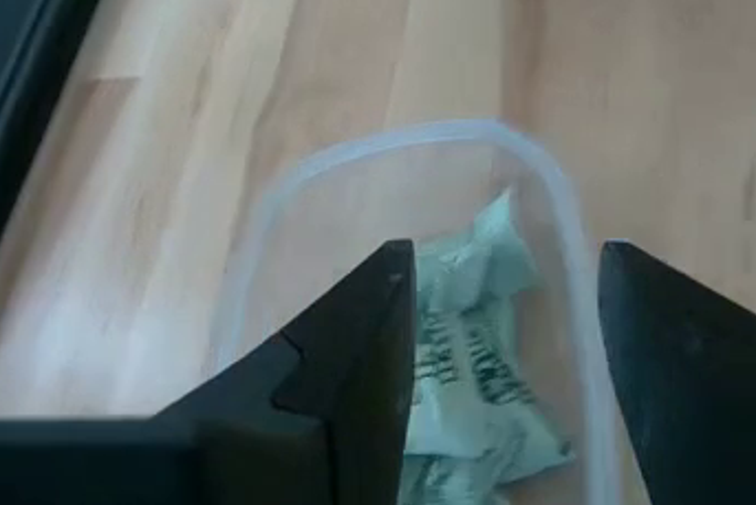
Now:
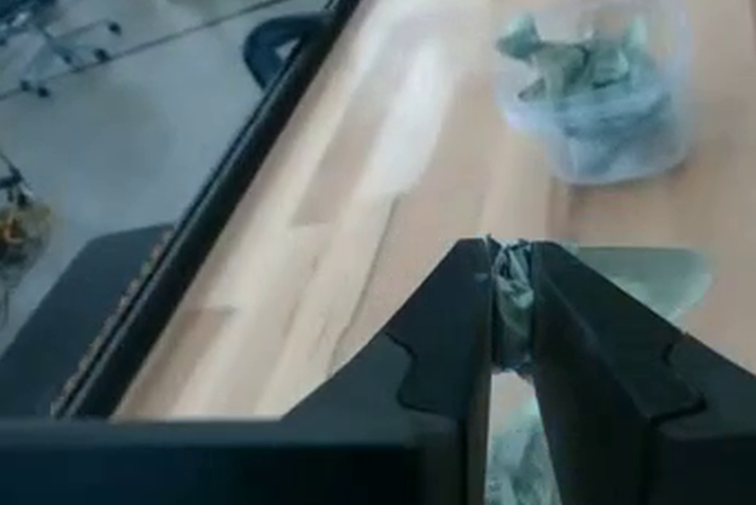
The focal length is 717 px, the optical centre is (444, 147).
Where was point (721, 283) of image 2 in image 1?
[719, 59]
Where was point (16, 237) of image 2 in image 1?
out of view
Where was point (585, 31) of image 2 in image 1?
out of view
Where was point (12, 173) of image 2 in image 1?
out of view
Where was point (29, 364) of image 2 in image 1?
out of view
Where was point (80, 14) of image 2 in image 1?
out of view
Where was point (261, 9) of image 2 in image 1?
out of view
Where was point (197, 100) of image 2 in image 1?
out of view
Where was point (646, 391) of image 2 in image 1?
on the gripper
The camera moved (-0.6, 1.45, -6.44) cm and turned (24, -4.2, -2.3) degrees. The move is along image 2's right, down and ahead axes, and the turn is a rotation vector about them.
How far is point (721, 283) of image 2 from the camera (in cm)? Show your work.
In image 1: (719, 59)
Lens distortion: small
Without the rotation = (719, 59) rotated by (-24, 4.2, 2.3) degrees = (792, 382)
Parallax in y = 382 − 283 = 99 px
Pixels from centre = 382 − 147 = 235 px
Depth = (focal length × move down − pixels from centre × move ahead) / parallax = (717 × 1.45 − 235 × (-6.44)) / 99 = (1039.65 − (-1513.4)) / 99 = 2553.05 / 99 = 25.8 cm
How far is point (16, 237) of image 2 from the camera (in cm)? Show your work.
In image 1: out of view, so can't triangulate
Estimated depth ≈ 262.1 cm
